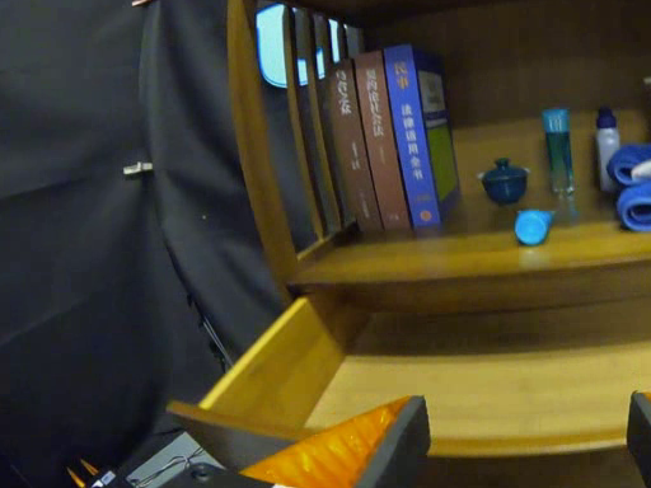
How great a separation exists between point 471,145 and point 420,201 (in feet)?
0.637

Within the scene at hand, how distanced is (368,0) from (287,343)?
498 mm

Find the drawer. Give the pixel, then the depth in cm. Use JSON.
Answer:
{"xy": [544, 374], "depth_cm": 34.7}

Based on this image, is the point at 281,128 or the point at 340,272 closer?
the point at 340,272

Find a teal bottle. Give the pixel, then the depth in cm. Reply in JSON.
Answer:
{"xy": [557, 149], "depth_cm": 50.7}

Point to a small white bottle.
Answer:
(607,148)

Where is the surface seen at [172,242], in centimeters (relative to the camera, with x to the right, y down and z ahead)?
(-53.2, -0.5, 133.3)

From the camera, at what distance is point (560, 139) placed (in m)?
0.497

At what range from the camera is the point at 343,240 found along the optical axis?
1.898 ft

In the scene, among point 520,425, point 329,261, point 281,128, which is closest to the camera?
point 520,425

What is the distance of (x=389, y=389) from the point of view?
41.0 centimetres

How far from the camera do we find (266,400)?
0.374 meters

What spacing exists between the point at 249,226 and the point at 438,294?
2.892ft

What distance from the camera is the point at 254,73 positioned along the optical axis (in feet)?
1.341

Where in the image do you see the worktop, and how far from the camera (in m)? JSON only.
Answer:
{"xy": [417, 257], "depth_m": 0.448}

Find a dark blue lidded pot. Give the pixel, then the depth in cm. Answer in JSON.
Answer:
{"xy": [505, 181], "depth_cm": 54.1}

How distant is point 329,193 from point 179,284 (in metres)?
1.003

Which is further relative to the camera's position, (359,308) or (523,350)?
(359,308)

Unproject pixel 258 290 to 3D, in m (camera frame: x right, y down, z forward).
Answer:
(-0.231, 0.168, 1.376)

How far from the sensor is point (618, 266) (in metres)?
0.295

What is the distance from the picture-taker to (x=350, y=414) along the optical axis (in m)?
0.390

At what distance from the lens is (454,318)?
50.3cm
